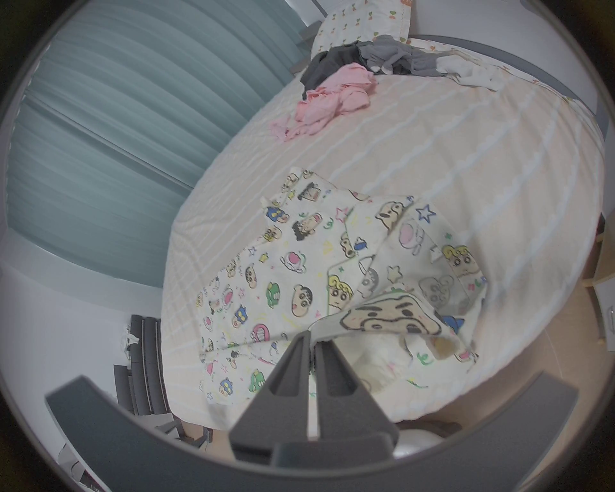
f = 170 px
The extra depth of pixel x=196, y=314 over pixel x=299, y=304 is 19.8 centimeters.
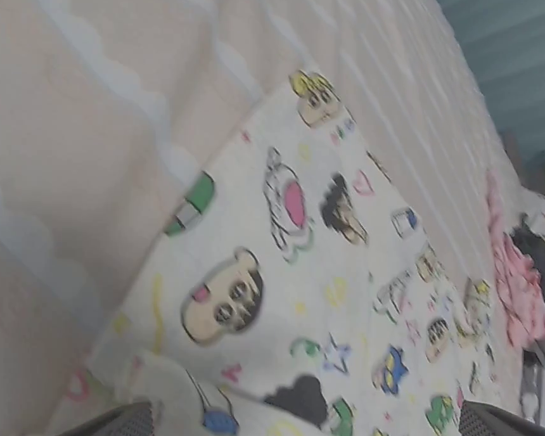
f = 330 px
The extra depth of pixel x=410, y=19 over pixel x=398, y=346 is 28.9 centimeters.
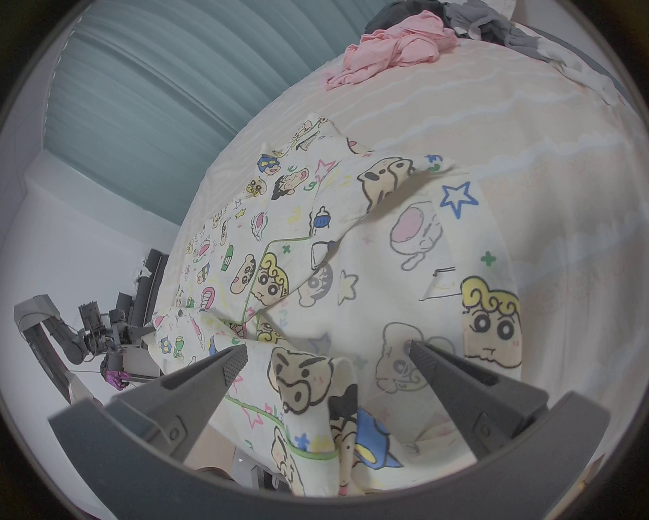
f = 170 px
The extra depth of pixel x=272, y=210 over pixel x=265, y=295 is 6.1 centimeters.
